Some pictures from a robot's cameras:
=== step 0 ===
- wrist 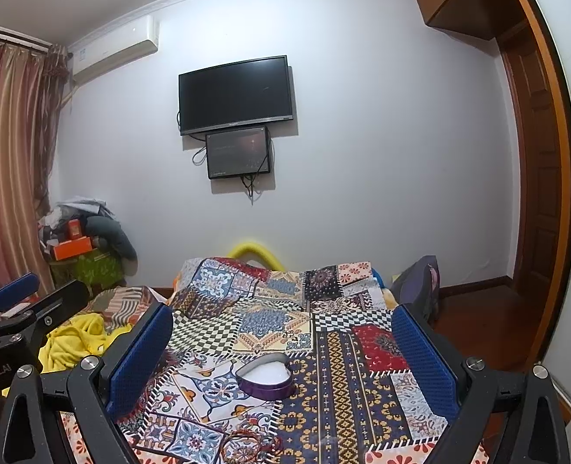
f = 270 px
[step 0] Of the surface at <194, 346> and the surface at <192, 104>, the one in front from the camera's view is the surface at <194, 346>.
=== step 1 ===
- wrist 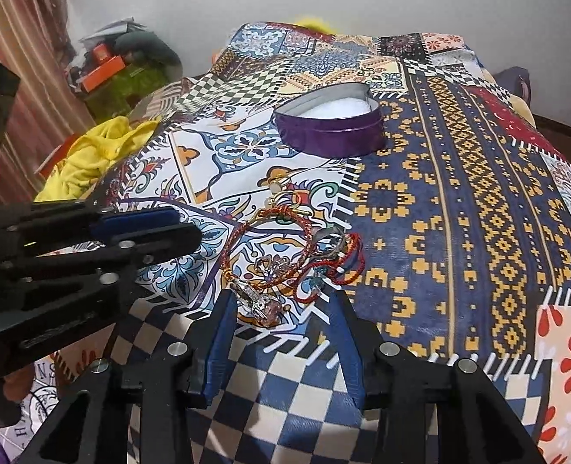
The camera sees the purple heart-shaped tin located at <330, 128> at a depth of 0.19 m.
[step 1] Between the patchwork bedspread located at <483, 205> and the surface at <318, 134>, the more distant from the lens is the surface at <318, 134>.
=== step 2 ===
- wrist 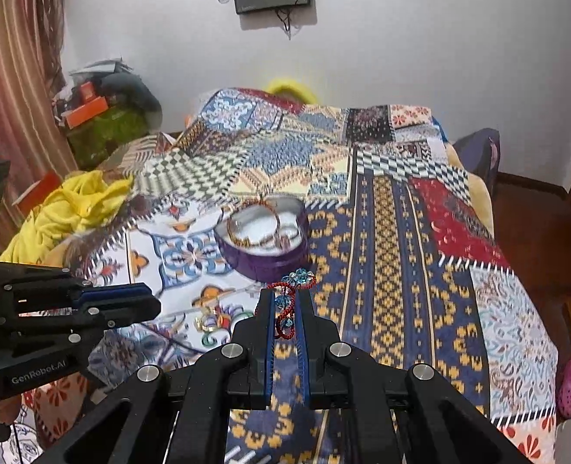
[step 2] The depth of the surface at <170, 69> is 1.36 m.
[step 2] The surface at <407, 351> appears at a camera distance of 0.17 m.
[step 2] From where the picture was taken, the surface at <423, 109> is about 0.67 m away.
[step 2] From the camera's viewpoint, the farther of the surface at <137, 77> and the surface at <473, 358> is the surface at <137, 77>.
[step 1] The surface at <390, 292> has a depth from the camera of 0.13 m.
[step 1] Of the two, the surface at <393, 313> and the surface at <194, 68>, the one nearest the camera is the surface at <393, 313>.
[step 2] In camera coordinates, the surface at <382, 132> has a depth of 0.67 m.
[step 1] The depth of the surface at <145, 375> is 0.06 m.
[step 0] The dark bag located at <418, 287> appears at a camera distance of 1.43 m.
